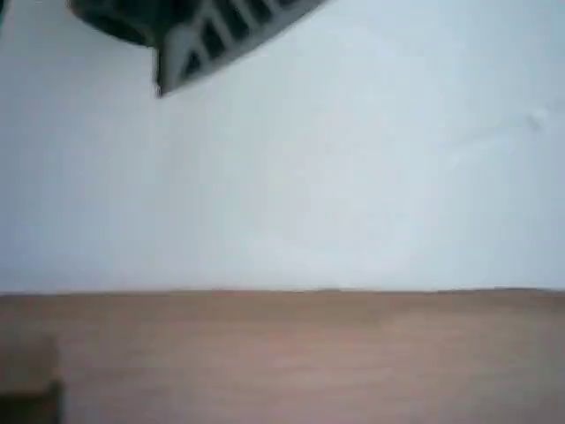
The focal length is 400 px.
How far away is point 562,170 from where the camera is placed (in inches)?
5.79

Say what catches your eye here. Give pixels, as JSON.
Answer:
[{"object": "wooden table", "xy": [283, 352]}]
